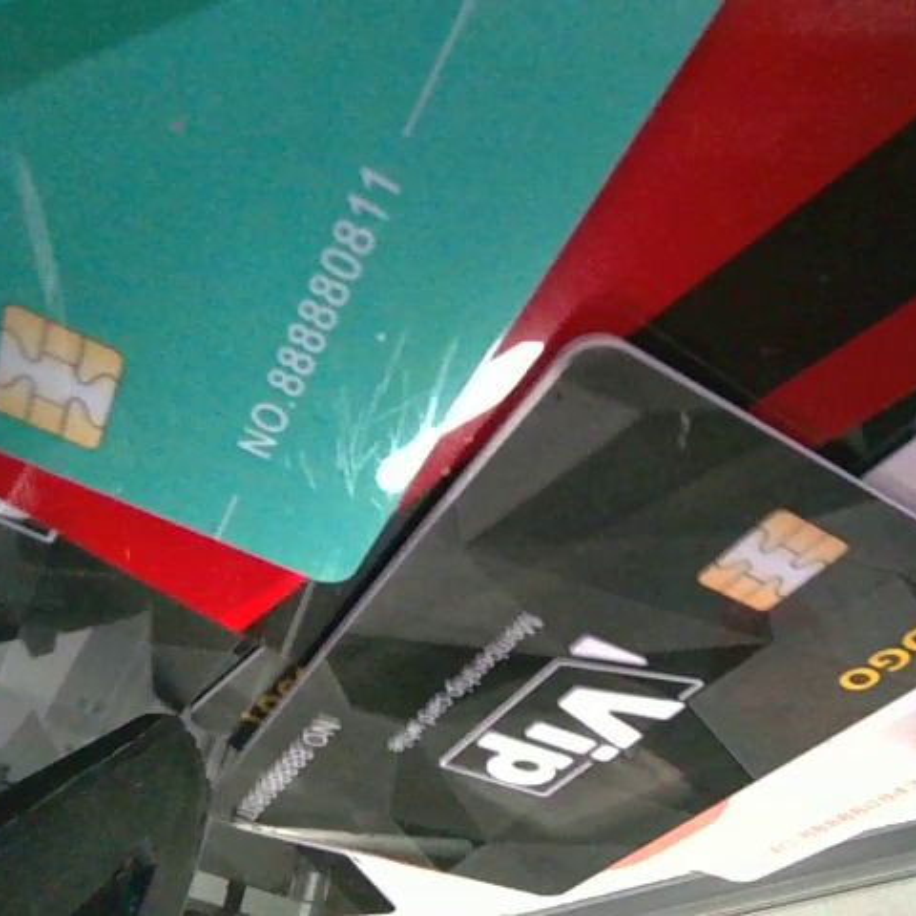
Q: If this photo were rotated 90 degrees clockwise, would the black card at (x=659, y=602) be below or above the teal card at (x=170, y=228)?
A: below
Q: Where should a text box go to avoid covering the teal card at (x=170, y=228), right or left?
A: right
